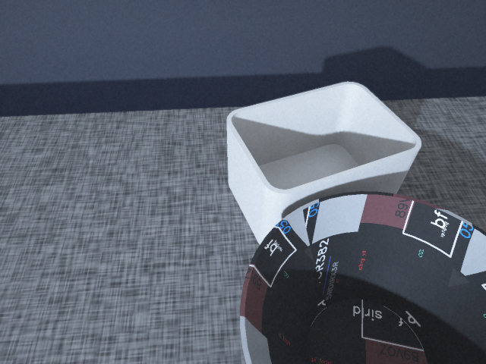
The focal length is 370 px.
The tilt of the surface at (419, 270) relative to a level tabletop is 58°.
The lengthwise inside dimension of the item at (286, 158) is 4.7 in.
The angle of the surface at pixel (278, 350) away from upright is 32°.
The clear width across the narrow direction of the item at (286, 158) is 3.4 in.
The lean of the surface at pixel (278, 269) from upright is 30°.
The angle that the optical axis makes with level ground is 49°.
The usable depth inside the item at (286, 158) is 2.8 in.
